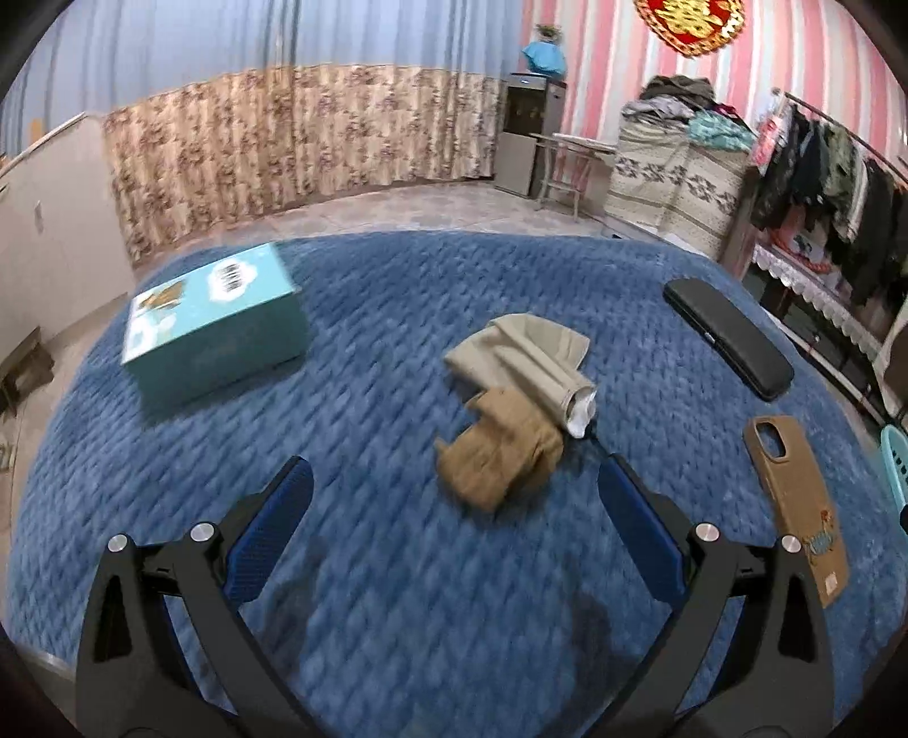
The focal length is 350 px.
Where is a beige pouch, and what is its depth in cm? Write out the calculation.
Pixel: (528, 352)
Opposite edges: (474, 333), (595, 394)
Size in the image = √((595 − 474)² + (394 − 333)²) = 136 px
Real size ≈ 7.2 cm
Distance from the camera = focal length × real size / size in the image = 350 × 7.2 / 136 = 18.5 cm
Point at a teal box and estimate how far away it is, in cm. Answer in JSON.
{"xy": [216, 324], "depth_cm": 14.9}
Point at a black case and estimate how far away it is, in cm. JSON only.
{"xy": [727, 341], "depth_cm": 23.4}
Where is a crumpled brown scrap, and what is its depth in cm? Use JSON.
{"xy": [500, 455], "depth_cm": 12.8}
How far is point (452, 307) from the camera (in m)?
0.243
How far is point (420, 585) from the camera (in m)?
0.113
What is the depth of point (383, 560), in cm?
11.9
